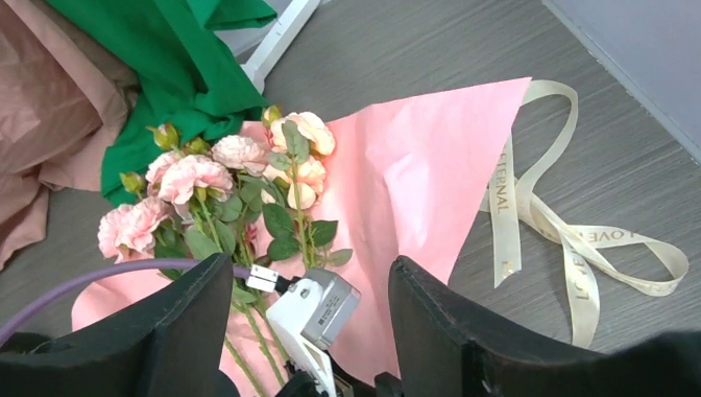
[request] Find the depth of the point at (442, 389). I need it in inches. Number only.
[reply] 3.4
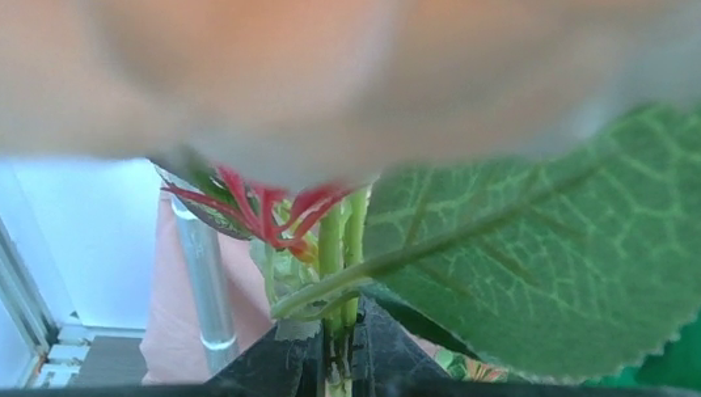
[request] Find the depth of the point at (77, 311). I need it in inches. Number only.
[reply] 27.5
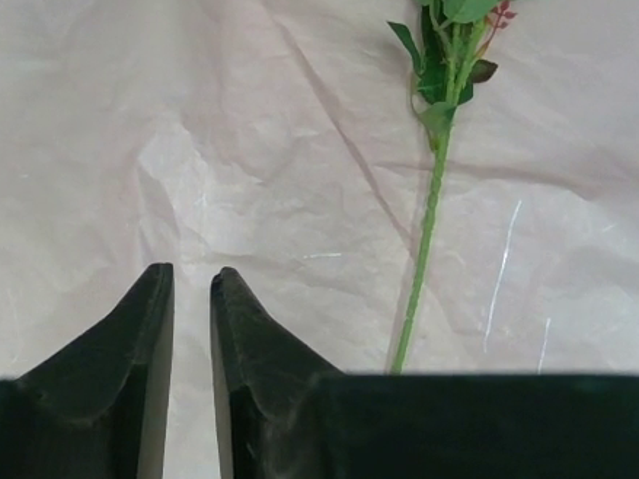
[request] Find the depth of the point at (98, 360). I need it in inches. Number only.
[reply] 3.3
